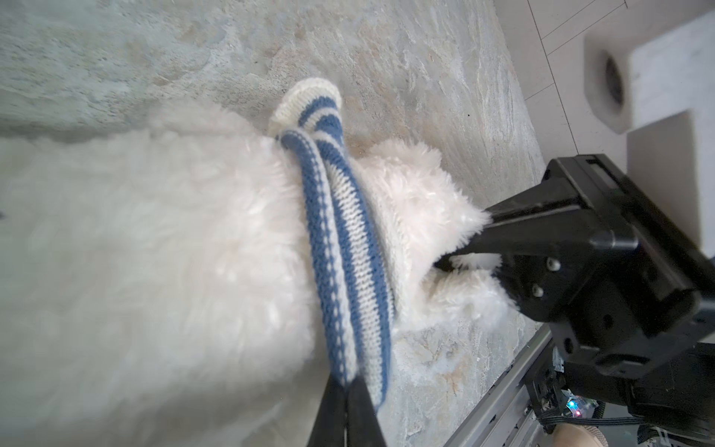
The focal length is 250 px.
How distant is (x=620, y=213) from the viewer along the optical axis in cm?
11.7

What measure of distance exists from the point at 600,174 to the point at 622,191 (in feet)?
0.04

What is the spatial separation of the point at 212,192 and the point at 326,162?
38mm

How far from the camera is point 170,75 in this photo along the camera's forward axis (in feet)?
0.53

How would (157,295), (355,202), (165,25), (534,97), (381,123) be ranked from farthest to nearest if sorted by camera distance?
(534,97), (381,123), (165,25), (355,202), (157,295)

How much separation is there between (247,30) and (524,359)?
468 mm

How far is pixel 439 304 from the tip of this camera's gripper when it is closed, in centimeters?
7.1

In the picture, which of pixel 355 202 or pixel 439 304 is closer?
pixel 355 202

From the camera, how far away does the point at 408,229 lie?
0.11m

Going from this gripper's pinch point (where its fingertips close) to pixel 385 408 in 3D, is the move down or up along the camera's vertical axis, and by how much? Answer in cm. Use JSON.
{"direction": "down", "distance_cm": 7.9}

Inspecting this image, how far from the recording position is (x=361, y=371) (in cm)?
8.4

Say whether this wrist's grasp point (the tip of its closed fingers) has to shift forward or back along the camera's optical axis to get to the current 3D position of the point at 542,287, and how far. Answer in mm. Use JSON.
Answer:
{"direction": "forward", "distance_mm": 39}

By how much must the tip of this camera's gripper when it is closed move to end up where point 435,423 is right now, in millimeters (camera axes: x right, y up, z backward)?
(84, -109, -137)

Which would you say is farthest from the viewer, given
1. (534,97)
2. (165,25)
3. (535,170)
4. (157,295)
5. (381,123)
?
(534,97)

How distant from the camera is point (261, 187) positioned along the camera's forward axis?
0.263 feet

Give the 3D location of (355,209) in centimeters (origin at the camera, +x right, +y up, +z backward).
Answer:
(0.3, 0.9, -8.6)

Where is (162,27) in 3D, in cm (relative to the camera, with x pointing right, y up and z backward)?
(-12.1, 13.1, -16.6)

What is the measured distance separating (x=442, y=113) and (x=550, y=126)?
1.372 feet

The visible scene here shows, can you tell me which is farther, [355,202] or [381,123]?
[381,123]

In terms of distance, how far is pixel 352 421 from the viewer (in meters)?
0.07

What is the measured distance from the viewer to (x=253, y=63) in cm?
19.8

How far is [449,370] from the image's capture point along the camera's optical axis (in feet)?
0.84

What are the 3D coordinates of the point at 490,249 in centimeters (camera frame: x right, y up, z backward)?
(7.8, -0.6, -13.5)

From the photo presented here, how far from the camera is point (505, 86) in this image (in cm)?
50.8

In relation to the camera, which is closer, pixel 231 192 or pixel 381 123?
pixel 231 192

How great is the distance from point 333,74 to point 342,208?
0.21 metres

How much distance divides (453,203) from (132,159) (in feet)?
0.43
